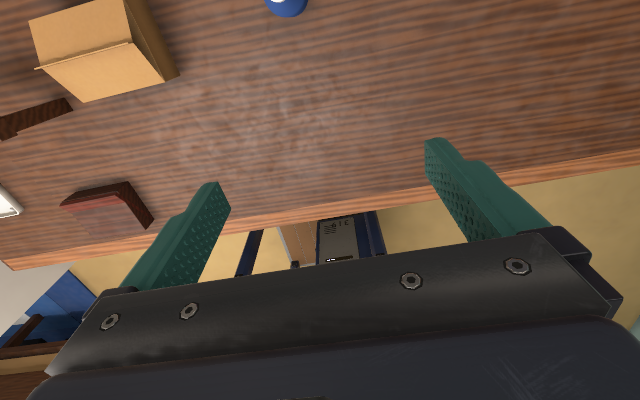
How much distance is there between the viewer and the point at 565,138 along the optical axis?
649mm

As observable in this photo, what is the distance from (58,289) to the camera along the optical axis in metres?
2.149

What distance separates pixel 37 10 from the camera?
522 millimetres

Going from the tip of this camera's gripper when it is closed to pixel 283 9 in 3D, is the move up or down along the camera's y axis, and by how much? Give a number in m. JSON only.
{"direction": "up", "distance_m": 0.272}

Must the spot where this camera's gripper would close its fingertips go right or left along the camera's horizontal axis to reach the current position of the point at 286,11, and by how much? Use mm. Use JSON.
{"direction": "left", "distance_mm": 51}

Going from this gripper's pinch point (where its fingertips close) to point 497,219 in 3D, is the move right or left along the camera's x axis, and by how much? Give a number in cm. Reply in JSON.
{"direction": "right", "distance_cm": 5.4}

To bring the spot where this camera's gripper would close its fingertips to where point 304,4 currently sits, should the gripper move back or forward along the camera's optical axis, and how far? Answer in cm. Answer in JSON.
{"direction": "forward", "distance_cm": 30.1}

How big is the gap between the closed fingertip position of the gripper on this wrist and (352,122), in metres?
0.514

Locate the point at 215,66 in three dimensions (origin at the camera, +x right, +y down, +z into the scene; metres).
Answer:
(-0.215, -0.275, 0.572)

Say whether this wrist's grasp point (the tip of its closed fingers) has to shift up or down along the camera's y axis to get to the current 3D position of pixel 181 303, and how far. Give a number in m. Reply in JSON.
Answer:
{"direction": "down", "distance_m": 0.037}

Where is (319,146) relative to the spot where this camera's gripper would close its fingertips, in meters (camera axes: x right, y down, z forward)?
(-0.001, -0.116, 0.514)

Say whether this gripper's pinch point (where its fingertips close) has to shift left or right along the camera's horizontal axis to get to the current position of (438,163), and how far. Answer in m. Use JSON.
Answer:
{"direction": "right", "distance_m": 0.053}

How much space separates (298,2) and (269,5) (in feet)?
0.146

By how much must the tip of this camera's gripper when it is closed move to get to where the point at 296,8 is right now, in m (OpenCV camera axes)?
(-0.036, -0.281, 0.275)

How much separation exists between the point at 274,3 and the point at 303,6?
2.81 inches

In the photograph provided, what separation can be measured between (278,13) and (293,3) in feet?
0.108

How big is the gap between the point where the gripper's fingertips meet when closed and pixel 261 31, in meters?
0.509

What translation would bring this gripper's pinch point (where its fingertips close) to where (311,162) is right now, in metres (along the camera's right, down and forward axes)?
(-0.021, -0.081, 0.537)

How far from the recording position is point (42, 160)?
694mm

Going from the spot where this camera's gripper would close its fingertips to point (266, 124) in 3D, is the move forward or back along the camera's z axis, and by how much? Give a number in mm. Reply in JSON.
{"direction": "forward", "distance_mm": 486}
